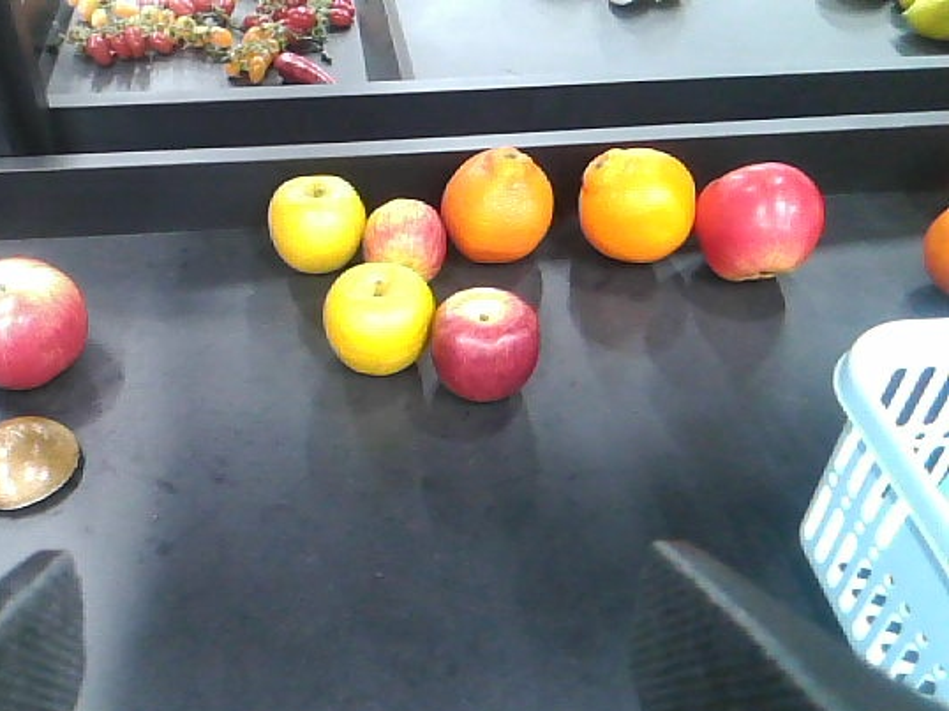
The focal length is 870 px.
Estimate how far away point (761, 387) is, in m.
0.641
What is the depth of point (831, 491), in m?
0.484
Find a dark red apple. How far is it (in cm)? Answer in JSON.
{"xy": [484, 327], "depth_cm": 59.2}
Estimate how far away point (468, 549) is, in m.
0.539
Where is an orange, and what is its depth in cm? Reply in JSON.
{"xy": [496, 207], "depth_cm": 69.4}
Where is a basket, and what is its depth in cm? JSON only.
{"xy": [875, 519], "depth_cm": 43.7}
